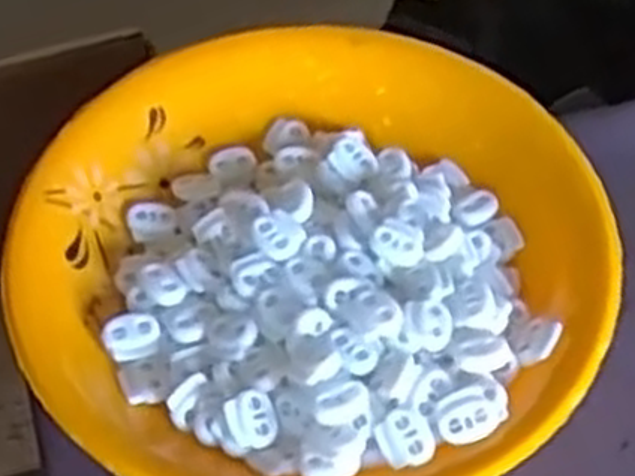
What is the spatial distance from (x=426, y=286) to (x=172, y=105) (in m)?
0.156

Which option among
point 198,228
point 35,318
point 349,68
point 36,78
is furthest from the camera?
point 36,78

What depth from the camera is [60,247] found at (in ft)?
1.527

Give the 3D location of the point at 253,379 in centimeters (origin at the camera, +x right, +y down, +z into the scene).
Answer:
(-2.4, 5.4, 42.3)

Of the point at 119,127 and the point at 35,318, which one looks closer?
the point at 35,318

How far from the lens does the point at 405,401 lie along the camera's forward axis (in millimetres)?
412

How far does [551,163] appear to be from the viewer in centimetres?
47.1

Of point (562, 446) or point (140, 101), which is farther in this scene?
point (140, 101)

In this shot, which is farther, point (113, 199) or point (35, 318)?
point (113, 199)

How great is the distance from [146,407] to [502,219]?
0.177m

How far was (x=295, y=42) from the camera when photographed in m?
0.534

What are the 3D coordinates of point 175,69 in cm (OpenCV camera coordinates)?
(-6.6, -7.9, 52.2)

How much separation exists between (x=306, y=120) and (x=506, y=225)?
110 mm

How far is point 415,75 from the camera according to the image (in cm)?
52.3

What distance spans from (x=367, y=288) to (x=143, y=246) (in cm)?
10.6

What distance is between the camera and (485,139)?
49.8cm

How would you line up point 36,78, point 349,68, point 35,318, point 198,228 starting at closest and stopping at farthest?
point 35,318 → point 198,228 → point 349,68 → point 36,78

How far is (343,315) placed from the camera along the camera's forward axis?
436mm

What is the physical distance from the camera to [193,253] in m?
0.473

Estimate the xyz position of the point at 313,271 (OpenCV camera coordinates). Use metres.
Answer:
(-0.001, 0.014, 0.452)

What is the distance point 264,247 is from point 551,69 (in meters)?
0.463

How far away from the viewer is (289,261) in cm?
45.3

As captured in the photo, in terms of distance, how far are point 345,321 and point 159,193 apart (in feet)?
0.398
